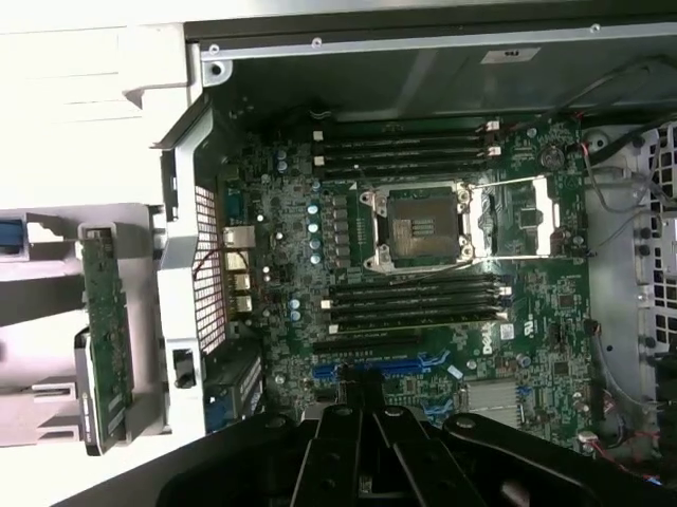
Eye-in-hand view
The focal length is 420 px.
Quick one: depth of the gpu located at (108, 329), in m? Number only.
0.313
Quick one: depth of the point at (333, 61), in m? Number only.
0.222
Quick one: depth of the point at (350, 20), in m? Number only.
0.202
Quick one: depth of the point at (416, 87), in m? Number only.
0.291
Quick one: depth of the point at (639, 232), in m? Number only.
0.376
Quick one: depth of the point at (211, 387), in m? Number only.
0.244
